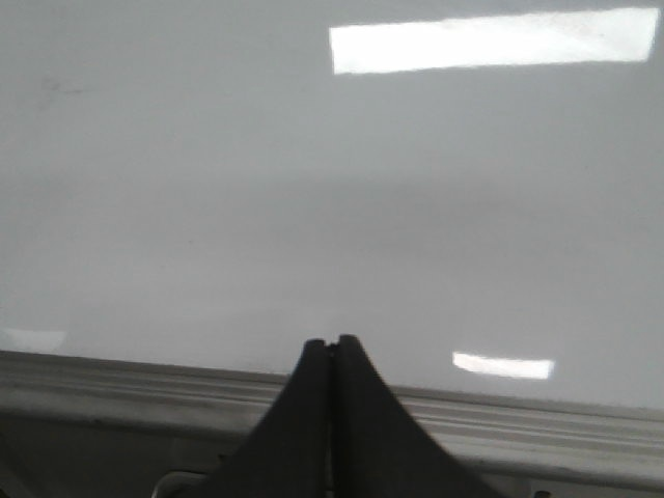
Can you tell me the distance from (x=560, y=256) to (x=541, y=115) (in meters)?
0.045

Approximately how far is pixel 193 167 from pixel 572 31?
13.0 cm

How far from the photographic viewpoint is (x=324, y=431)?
0.078 meters

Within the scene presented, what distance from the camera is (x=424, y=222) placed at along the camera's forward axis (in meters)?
0.169

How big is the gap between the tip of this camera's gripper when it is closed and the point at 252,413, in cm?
4.5

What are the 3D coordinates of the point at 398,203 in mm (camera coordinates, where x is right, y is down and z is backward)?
(21, -11, -169)

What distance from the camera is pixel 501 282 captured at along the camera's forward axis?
0.544 feet

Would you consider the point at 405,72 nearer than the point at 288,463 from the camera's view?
No

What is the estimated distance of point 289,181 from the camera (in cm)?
17.3

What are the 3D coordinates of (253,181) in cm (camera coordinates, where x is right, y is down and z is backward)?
(-2.8, -2.0, -17.4)

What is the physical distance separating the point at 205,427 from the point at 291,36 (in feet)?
0.419

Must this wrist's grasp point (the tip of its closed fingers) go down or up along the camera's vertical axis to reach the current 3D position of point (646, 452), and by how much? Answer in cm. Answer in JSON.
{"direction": "down", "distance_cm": 2.4}

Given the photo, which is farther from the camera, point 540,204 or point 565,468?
point 540,204

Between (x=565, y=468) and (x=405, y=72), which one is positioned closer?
(x=565, y=468)

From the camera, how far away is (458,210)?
167 millimetres

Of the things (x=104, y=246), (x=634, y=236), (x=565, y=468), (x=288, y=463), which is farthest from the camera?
(x=104, y=246)

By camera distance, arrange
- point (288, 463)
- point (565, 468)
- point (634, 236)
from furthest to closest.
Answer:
point (634, 236) → point (565, 468) → point (288, 463)

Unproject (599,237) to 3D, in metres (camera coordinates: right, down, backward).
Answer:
(0.083, 0.000, -0.161)

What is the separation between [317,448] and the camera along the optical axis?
72 mm

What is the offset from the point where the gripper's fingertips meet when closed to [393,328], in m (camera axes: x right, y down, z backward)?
(0.018, -0.002, -0.048)

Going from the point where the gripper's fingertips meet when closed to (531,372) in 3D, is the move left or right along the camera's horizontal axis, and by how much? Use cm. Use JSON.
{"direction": "right", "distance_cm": 5.8}

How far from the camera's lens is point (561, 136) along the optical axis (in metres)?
0.160

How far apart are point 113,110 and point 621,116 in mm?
169

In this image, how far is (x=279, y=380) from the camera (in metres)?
0.156

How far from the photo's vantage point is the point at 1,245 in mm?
186

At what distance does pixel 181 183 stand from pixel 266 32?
0.194ft

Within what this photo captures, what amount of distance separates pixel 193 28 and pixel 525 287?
0.143m
